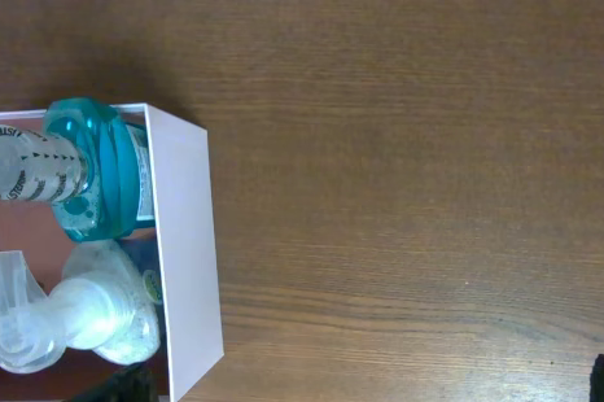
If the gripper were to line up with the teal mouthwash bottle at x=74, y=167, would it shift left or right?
left
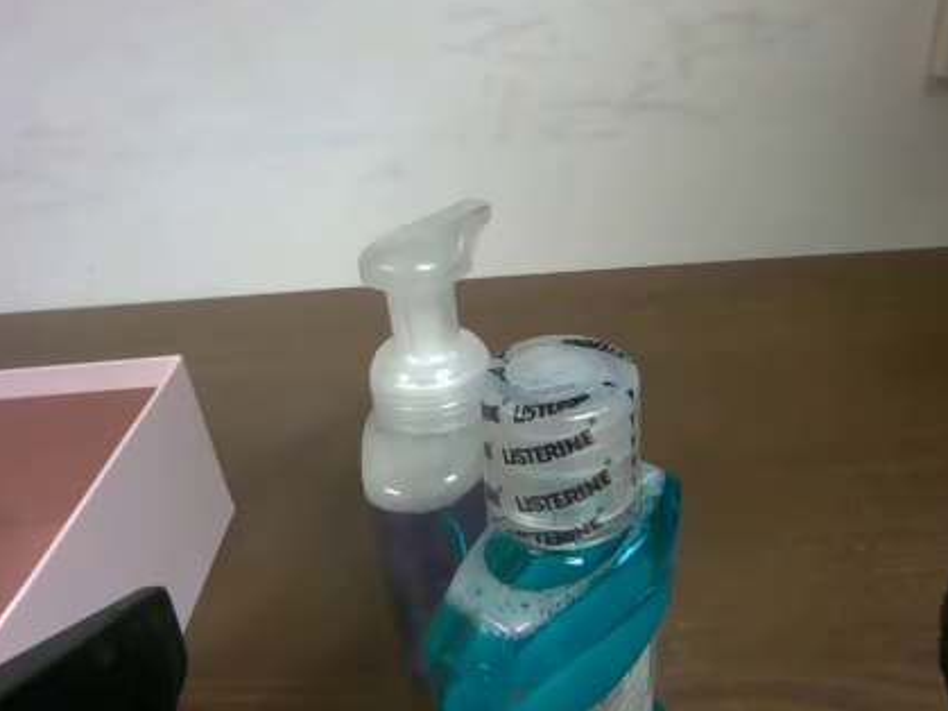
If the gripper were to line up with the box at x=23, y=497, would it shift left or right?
left
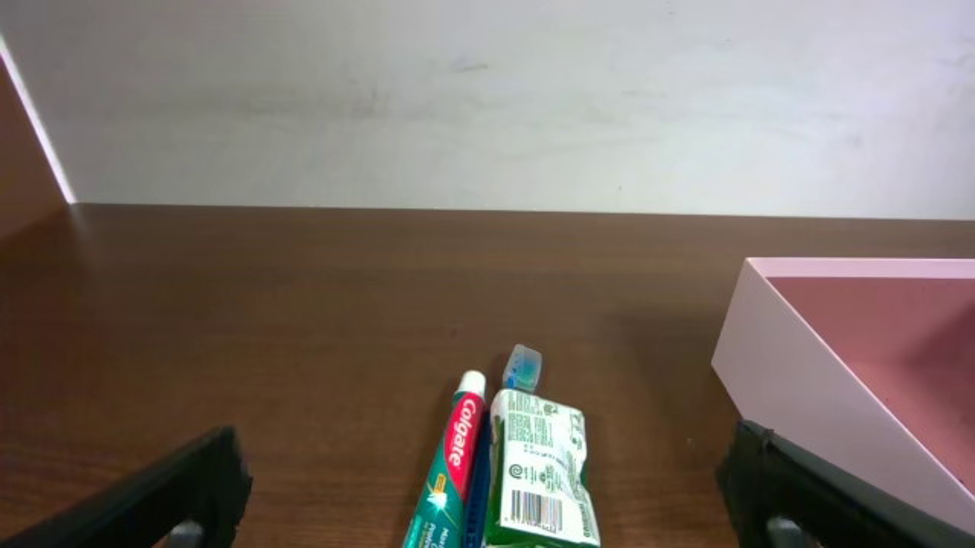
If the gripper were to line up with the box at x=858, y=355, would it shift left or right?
right
